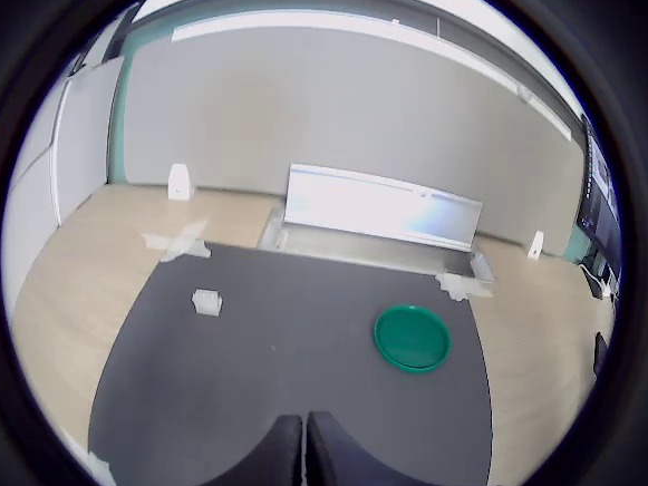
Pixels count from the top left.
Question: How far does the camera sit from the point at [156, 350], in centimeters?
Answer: 24.1 cm.

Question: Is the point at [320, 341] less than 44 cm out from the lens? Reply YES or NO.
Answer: YES.

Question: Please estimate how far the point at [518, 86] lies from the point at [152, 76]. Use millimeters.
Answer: 621 mm.

